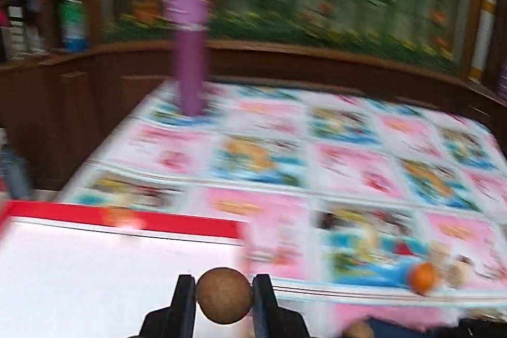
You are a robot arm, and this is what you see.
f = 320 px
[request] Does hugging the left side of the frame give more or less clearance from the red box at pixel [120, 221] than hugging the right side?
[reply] less
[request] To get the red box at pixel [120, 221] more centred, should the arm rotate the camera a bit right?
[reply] no
